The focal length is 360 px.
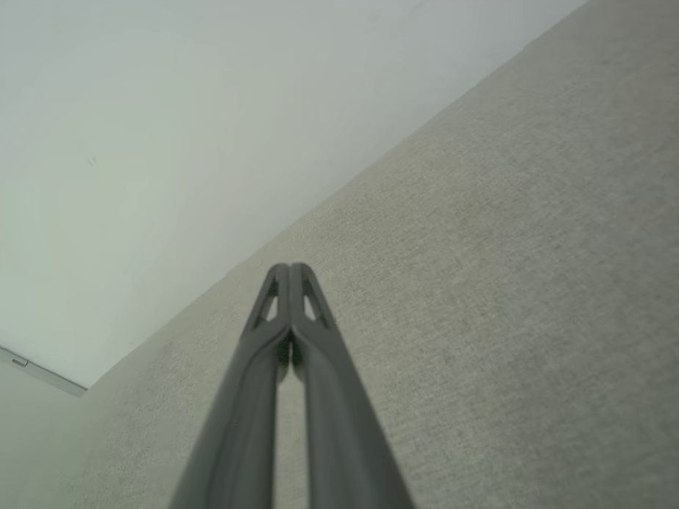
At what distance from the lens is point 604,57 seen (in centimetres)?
28.0

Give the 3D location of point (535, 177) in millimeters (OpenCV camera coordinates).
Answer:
(120, -48, 241)

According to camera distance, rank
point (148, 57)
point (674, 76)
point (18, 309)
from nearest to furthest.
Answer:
point (674, 76)
point (148, 57)
point (18, 309)

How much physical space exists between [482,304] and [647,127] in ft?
0.438

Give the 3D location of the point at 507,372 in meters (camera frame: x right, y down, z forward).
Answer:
(0.076, 0.054, 0.176)

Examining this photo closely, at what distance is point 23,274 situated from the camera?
67.9cm

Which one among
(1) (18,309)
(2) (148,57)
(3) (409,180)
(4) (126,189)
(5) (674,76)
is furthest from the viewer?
(1) (18,309)

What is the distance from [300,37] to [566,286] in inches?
19.51

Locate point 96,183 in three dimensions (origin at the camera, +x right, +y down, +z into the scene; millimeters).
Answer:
(-437, -129, 592)

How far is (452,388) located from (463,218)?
4.66 inches

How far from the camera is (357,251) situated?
310 mm

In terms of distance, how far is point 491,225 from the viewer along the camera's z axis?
237 mm

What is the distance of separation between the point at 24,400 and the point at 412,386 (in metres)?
1.111

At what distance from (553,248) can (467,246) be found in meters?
0.047

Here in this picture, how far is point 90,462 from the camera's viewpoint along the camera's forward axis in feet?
1.255

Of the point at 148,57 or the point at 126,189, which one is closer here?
the point at 148,57

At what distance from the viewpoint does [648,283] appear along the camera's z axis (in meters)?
0.166

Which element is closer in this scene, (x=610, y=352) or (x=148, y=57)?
(x=610, y=352)

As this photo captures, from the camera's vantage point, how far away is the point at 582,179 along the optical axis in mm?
218

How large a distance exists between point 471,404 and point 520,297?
0.197ft

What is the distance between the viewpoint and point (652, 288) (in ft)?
0.539

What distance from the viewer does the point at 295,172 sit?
623 millimetres

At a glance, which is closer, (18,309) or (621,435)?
(621,435)
